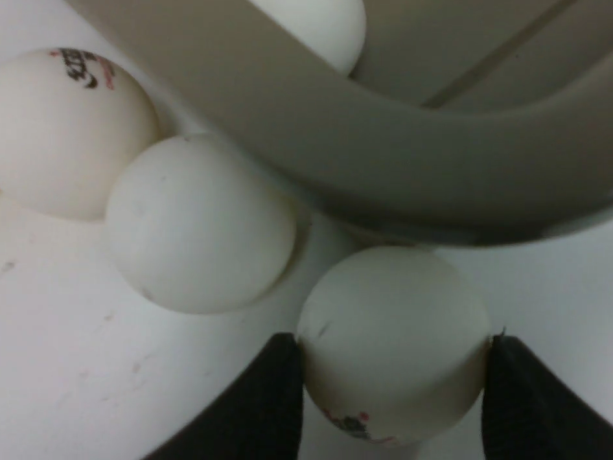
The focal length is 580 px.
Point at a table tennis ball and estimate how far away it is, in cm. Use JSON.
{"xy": [63, 132], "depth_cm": 12.6}
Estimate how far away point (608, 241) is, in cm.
15.5
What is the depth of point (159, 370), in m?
0.13
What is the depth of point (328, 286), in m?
0.11
